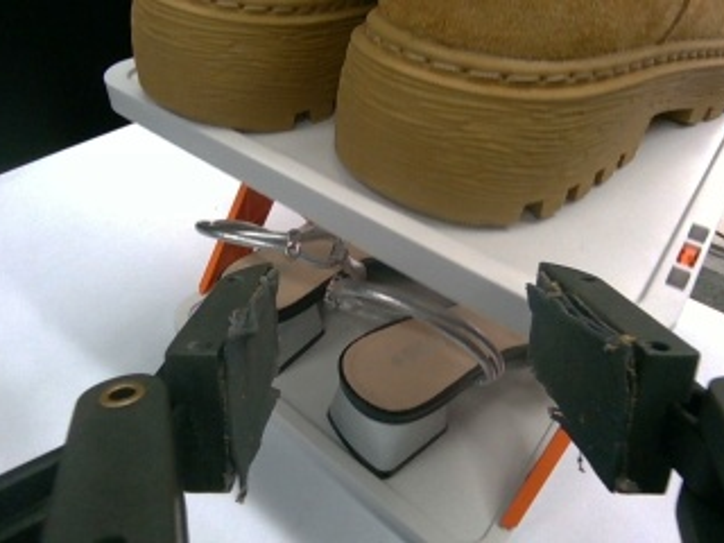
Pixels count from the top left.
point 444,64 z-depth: 13 cm.
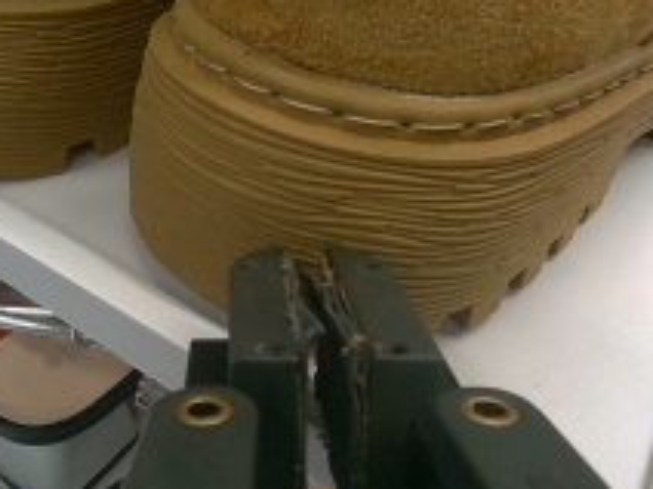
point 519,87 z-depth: 11 cm.
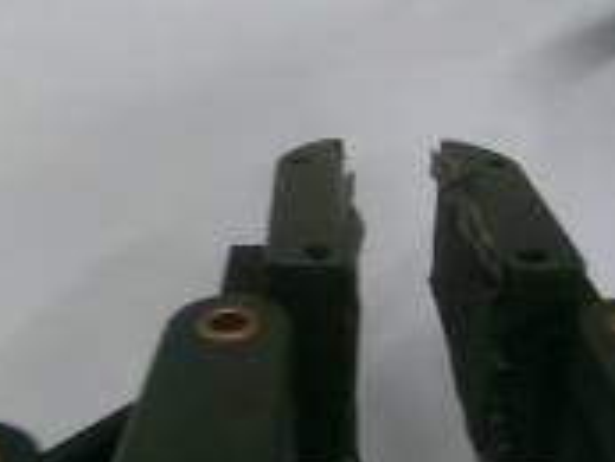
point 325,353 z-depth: 8 cm.
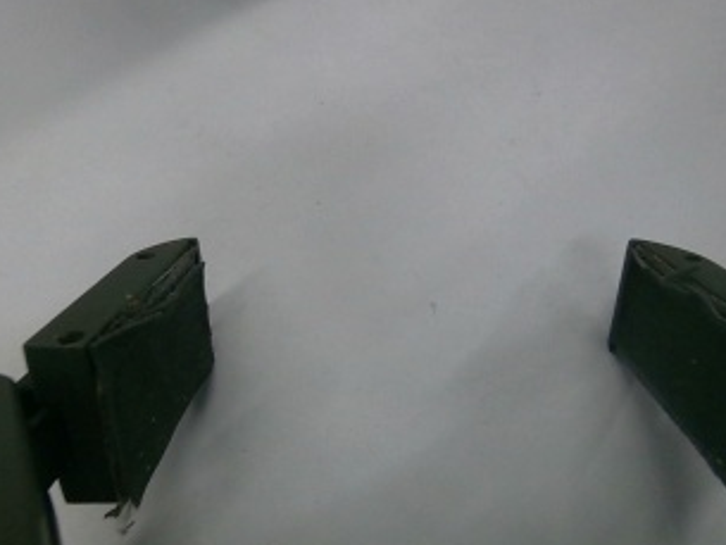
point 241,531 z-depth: 9 cm.
